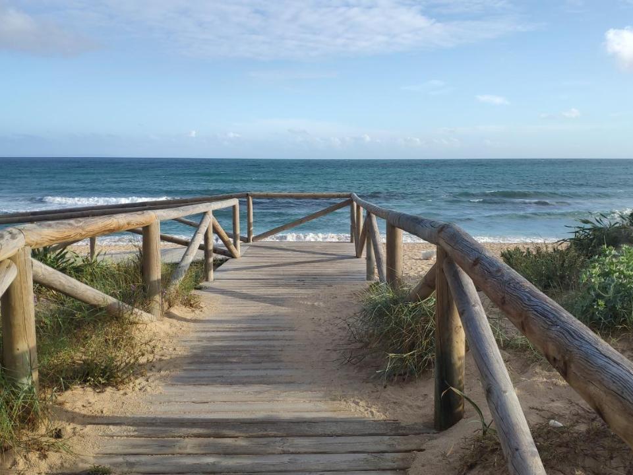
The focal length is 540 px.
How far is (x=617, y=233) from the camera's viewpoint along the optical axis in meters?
6.89

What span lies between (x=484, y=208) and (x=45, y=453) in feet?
88.8

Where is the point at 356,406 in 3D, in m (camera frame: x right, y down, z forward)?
(0.25, 1.03, 3.29)

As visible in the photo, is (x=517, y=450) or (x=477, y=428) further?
(x=477, y=428)

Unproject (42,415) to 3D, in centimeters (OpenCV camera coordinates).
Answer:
(-144, 94, 290)

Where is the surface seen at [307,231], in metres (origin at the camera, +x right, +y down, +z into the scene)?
(-0.33, -0.21, 20.47)

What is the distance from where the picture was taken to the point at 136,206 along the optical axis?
675 centimetres

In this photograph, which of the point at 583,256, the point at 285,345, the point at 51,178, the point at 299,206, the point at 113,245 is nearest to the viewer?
the point at 285,345

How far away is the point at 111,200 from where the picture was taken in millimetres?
34297

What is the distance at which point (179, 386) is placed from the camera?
365 centimetres

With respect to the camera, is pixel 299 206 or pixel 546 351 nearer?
pixel 546 351

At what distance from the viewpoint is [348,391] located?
354 centimetres

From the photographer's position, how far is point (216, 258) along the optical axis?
10.2 metres

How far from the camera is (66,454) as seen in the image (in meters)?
2.69

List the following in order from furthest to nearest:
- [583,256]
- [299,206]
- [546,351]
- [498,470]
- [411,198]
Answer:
1. [411,198]
2. [299,206]
3. [583,256]
4. [498,470]
5. [546,351]

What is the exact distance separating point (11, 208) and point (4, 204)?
114 inches

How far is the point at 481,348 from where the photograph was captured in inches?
85.9

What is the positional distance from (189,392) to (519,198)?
31.6 metres

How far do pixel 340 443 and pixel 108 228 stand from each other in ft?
7.59

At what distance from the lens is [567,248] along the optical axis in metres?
6.85

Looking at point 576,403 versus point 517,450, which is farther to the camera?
point 576,403

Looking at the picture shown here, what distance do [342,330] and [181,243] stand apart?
4415mm

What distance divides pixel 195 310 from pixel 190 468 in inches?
118
